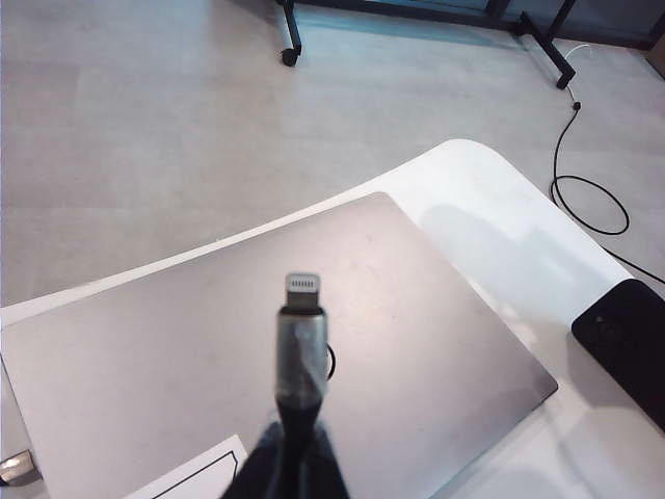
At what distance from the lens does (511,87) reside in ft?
6.880

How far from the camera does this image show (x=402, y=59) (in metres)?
2.043

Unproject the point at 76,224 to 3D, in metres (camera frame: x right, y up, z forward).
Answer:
(-0.658, 0.067, 1.177)

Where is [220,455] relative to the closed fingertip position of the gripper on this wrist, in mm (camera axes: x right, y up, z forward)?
(-62, -83, 185)

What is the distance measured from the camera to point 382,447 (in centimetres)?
30.5

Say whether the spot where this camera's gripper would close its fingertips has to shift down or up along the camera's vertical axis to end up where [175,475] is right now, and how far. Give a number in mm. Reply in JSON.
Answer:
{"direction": "down", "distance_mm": 89}

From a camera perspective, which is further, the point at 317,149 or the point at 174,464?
the point at 317,149

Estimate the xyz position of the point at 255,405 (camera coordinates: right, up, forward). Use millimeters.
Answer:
(-55, -99, 302)

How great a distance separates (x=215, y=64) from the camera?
1.719 meters

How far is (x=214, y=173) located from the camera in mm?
1388

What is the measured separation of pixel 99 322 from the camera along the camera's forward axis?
12.30 inches

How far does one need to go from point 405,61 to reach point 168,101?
1.031 meters

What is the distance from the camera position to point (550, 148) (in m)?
1.866

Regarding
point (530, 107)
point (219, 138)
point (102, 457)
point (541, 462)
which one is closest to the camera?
point (102, 457)

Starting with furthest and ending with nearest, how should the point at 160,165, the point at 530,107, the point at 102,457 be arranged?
the point at 530,107, the point at 160,165, the point at 102,457

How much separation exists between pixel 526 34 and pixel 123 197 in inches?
86.63

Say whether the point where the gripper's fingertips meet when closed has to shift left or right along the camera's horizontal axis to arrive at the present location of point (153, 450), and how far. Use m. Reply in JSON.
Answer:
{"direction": "left", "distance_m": 0.099}

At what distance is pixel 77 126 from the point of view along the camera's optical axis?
1382 mm

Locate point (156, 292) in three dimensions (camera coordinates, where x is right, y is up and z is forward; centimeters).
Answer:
(-13.1, -2.9, 33.5)

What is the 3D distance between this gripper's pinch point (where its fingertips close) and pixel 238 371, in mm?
230

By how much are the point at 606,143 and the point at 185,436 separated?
7.023 ft

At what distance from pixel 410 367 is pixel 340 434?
0.073 metres

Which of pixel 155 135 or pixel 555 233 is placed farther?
pixel 155 135

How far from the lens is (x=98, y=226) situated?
3.894 feet

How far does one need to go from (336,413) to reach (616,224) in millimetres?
1664

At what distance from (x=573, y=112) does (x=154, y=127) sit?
5.651ft

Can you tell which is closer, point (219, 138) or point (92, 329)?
point (92, 329)
